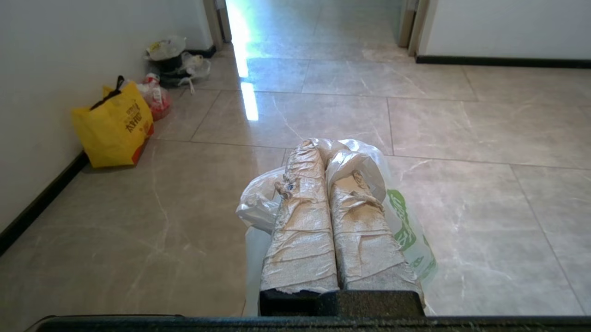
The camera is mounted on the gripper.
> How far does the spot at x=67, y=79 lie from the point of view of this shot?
Maybe 42 inches.
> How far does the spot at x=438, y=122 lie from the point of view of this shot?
Maybe 50 inches.
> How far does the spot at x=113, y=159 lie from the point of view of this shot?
Maybe 43 inches.
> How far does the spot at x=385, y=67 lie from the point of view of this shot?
Maybe 65 inches.
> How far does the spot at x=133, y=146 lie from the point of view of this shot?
Maybe 44 inches.
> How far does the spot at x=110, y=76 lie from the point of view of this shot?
Maybe 50 inches.
